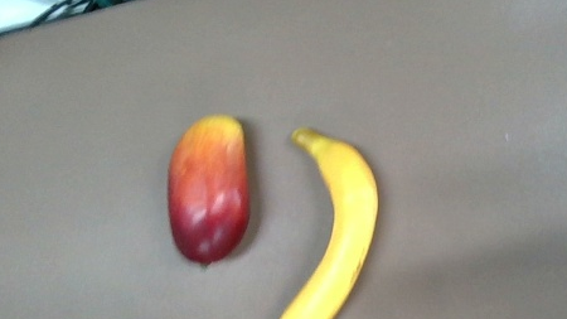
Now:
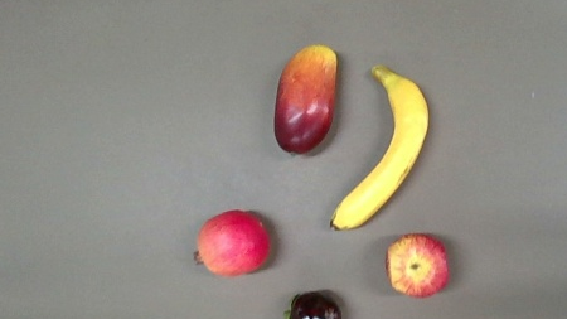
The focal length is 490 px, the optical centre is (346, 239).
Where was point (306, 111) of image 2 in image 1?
[211, 207]
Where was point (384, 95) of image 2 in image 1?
[314, 166]
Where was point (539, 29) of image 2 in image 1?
[500, 51]
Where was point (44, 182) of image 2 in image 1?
out of view
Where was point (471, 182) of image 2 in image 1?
[447, 260]
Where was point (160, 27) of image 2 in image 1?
[2, 118]
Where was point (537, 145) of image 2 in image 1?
[523, 200]
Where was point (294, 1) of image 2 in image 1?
[175, 60]
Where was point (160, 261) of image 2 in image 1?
out of view
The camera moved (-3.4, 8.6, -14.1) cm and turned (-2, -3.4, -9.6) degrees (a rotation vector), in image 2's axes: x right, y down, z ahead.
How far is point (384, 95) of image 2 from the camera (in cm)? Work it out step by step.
Match in image 1: (314, 166)
Lens distortion: small
Corrected for the turn = (314, 166) rotated by (2, 3.4, 9.6) degrees = (357, 147)
Shift in y = 147 - 95 = 52 px
Pixels from centre = 147 - 239 = -92 px
Depth = (focal length * move down - pixels from centre * move ahead) / shift = (490 * 8.6 - (-92) * (-14.1)) / 52 = (4214 - 1297.2) / 52 = 2916.8 / 52 = 56.1 cm
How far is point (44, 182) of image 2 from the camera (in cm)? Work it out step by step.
Match in image 1: out of view, so can't triangulate
Depth by eye ≈ 62.1 cm
